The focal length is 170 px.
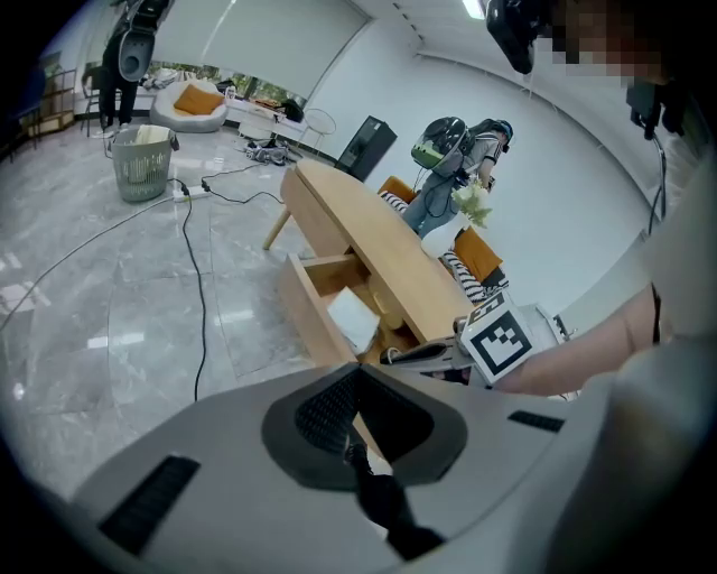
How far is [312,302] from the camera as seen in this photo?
240 millimetres

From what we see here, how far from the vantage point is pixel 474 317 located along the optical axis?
0.178 meters

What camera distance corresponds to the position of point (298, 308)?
0.275m

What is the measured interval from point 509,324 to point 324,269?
0.307 metres

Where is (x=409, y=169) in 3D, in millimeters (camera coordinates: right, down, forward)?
(753, -1643, 2110)

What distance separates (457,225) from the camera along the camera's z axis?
0.546m

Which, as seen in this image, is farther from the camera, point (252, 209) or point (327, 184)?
point (252, 209)

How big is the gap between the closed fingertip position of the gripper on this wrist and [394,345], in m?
0.289

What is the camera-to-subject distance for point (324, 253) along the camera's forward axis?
435 millimetres

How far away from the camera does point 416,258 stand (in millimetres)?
519

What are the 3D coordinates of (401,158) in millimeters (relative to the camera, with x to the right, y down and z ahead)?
(666, -1876, 2152)

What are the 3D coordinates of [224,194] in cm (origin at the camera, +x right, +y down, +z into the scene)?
(-80.0, -54.2, 79.9)

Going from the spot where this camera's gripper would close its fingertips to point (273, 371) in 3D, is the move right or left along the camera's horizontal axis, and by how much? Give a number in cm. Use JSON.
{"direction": "left", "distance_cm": 27.8}

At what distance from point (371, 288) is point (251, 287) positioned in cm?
49.0

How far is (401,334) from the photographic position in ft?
1.314

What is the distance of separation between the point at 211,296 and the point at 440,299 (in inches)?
29.49

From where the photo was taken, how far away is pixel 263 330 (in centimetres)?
54.6

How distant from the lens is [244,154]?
48.27 inches

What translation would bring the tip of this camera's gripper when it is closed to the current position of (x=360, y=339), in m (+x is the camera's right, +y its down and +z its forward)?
(-0.003, 0.041, 0.173)

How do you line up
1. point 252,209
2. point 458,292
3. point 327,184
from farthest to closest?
point 252,209, point 458,292, point 327,184

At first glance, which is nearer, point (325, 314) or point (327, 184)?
point (325, 314)

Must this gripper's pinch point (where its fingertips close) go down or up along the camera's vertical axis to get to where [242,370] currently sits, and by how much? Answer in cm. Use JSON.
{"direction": "down", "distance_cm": 21.2}

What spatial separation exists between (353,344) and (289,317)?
443 mm

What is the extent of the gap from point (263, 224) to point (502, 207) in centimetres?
228.0

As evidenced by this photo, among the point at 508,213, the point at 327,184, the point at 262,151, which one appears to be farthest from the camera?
the point at 508,213

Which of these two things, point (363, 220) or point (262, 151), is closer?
point (363, 220)

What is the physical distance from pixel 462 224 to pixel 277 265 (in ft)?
2.600
